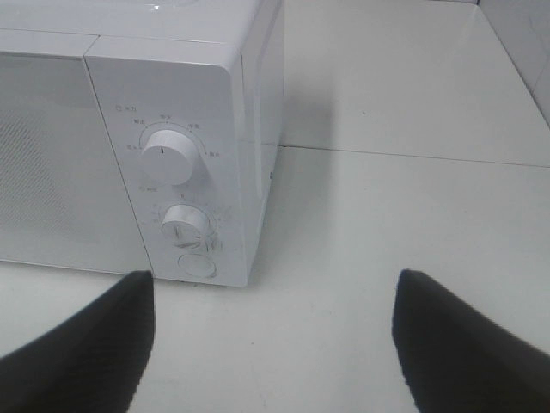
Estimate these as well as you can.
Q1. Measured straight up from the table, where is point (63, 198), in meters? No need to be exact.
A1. 0.12

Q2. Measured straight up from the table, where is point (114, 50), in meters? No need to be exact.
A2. 0.25

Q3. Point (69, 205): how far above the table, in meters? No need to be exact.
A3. 0.11

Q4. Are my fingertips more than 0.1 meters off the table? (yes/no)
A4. Yes.

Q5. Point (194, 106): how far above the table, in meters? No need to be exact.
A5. 0.22

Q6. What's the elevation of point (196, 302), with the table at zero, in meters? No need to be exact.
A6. 0.00

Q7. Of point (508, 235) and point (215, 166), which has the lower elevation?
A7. point (508, 235)

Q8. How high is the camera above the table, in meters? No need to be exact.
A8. 0.38

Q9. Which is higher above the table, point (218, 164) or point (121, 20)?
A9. point (121, 20)

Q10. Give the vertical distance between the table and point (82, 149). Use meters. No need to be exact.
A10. 0.18

